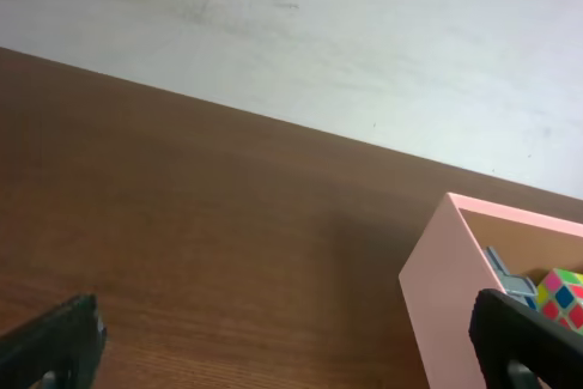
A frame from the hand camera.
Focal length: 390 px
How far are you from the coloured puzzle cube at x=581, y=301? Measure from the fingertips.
33.8 centimetres
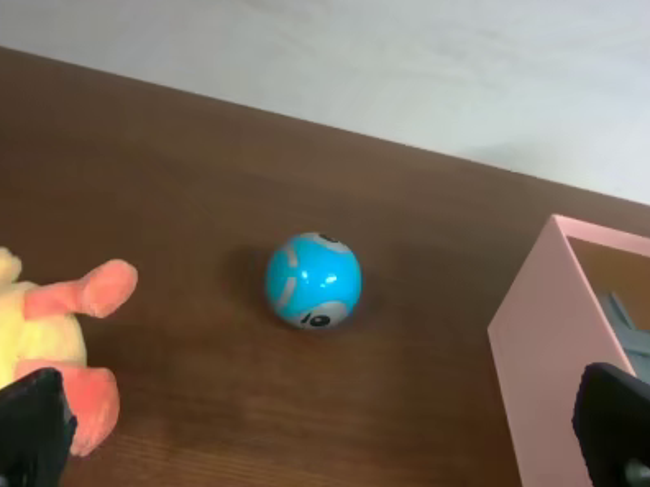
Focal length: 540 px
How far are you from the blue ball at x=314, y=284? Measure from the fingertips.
21.5 centimetres
